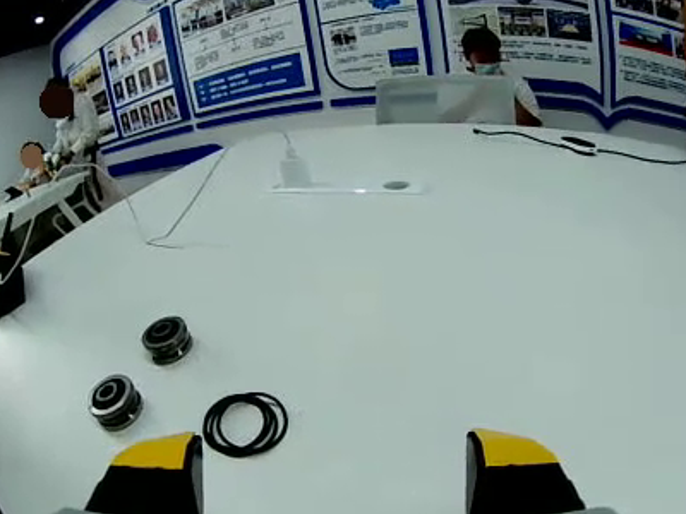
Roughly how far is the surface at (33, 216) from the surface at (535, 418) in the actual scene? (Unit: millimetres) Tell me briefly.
Roughly 2231 mm.

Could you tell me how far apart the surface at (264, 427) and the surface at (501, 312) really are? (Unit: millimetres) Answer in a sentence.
That's roughly 193 mm.

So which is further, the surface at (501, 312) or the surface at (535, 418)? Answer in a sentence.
The surface at (501, 312) is farther.

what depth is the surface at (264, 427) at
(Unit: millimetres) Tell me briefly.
About 200 mm from the camera.

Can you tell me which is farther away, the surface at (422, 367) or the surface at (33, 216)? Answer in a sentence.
It's the surface at (33, 216).

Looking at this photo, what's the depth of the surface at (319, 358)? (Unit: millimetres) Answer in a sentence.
It's 250 mm away.

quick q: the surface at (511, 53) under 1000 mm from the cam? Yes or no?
no

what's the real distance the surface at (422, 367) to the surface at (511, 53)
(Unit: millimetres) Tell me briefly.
Looks like 2118 mm.

